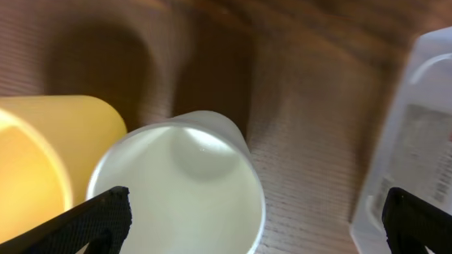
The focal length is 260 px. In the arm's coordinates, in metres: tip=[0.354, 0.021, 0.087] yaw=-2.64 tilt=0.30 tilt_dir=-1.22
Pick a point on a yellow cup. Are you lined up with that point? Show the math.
Yellow cup: pixel (55, 131)
Going straight down, the gripper lands at: (249, 183)
Error right in the image ≈ -0.085 m
Error up in the image ≈ 0.019 m
Image right, in the arm's axes = (cos(yaw), sin(yaw)) = (cos(-2.64), sin(-2.64)) = (-0.877, -0.481)
Image up, in the arm's axes = (-sin(yaw), cos(yaw)) = (0.481, -0.877)
Move = error right * image right + error up * image up = -0.085 * (-0.877, -0.481) + 0.019 * (0.481, -0.877) = (0.084, 0.024) m
Goal = tip + move = (0.354, 0.021) + (0.084, 0.024) = (0.438, 0.045) m
Length of the move = sqrt(0.084^2 + 0.024^2) = 0.087 m
Lined up (within 0.02 m)? 0.087 >= 0.02, so no
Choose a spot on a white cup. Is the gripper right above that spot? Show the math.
White cup: pixel (178, 161)
Going straight down, the gripper lands at: (249, 183)
Error right in the image ≈ -0.049 m
Error up in the image ≈ -0.021 m (as if seen from straight overhead; perspective puts the point's pixel above the landing spot)
Image right, in the arm's axes = (cos(yaw), sin(yaw)) = (cos(-2.64), sin(-2.64)) = (-0.877, -0.481)
Image up, in the arm's axes = (-sin(yaw), cos(yaw)) = (0.481, -0.877)
Move = error right * image right + error up * image up = -0.049 * (-0.877, -0.481) + (-0.021) * (0.481, -0.877) = (0.033, 0.042) m
Goal = tip + move = (0.354, 0.021) + (0.033, 0.042) = (0.387, 0.063) m
Length of the move = sqrt(0.033^2 + 0.042^2) = 0.053 m
Lined up (within 0.02 m)? 0.053 >= 0.02, so no
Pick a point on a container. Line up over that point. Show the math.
Container: pixel (441, 157)
Going straight down, the gripper lands at: (249, 183)
Error right in the image ≈ 0.113 m
Error up in the image ≈ -0.002 m
Image right, in the arm's axes = (cos(yaw), sin(yaw)) = (cos(-2.64), sin(-2.64)) = (-0.877, -0.481)
Image up, in the arm's axes = (-sin(yaw), cos(yaw)) = (0.481, -0.877)
Move = error right * image right + error up * image up = 0.113 * (-0.877, -0.481) + (-0.002) * (0.481, -0.877) = (-0.100, -0.053) m
Goal = tip + move = (0.354, 0.021) + (-0.100, -0.053) = (0.254, -0.032) m
Length of the move = sqrt((-0.100)^2 + (-0.053)^2) = 0.113 m
Already lined up (within 0.02 m)? 0.113 >= 0.02, so no
